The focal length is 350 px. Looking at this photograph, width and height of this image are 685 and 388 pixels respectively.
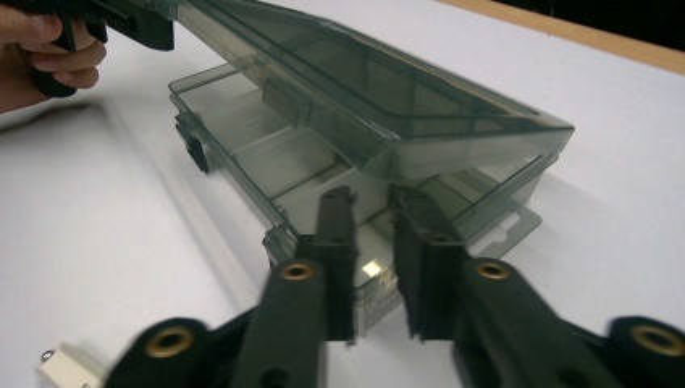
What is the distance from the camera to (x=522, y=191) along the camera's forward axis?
169mm

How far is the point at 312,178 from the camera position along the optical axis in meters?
0.215

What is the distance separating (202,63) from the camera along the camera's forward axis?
344 mm

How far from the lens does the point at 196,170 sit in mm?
230

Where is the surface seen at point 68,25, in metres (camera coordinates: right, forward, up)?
(-0.164, 0.209, 0.101)

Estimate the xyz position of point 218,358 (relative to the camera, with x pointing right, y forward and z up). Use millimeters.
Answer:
(-21, 60, -28)

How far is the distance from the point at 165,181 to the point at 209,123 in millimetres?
51

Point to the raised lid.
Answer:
(364,89)

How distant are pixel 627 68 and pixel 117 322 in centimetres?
40.1

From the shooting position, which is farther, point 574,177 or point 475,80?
point 475,80

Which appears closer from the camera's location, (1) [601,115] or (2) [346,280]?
(2) [346,280]

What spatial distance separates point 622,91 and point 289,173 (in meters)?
0.265

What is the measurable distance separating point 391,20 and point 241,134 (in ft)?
0.860

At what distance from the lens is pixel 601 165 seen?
215mm

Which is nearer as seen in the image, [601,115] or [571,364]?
[571,364]

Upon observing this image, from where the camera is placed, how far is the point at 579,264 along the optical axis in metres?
0.169

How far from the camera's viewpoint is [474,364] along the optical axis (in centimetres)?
6.5

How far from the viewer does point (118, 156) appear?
0.246m
